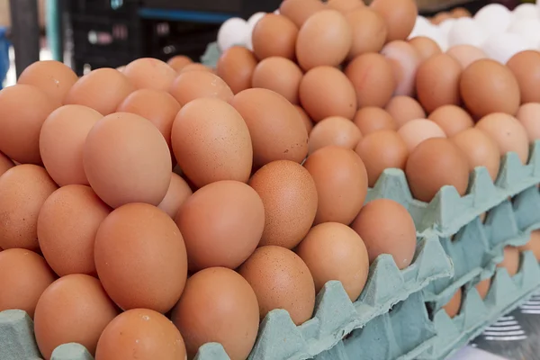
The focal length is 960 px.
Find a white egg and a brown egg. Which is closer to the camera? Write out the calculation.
White egg: at (232, 33), depth ≈ 100.5 cm
Brown egg: at (141, 257), depth ≈ 55.0 cm
Compare the depths: 55.0 < 100.5
Answer: brown egg
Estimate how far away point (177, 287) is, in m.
0.562
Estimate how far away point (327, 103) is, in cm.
76.6
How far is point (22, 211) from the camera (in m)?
0.598
